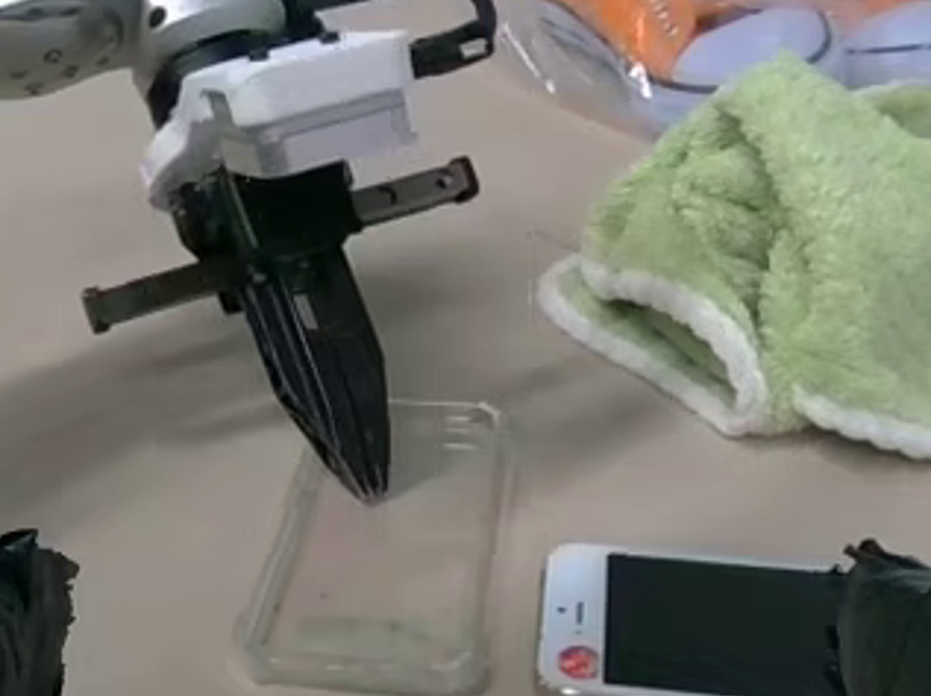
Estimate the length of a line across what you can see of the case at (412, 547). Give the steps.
True size ≈ 6.0 cm
Opposite edges: (278, 533), (494, 556)
Apparent size = sqrt((494 - 278)^2 + (556 - 533)^2) = 217 px
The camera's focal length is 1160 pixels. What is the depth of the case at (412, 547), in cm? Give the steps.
Distance from the camera = focal length * true size / apparent size = 1160 * 6.0 / 217 = 32.1 cm
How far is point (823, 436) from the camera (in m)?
0.348
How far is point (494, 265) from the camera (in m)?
0.448
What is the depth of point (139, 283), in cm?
35.2
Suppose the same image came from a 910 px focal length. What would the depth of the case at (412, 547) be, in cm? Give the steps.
Distance from the camera = focal length * true size / apparent size = 910 * 6.0 / 217 = 25.2 cm
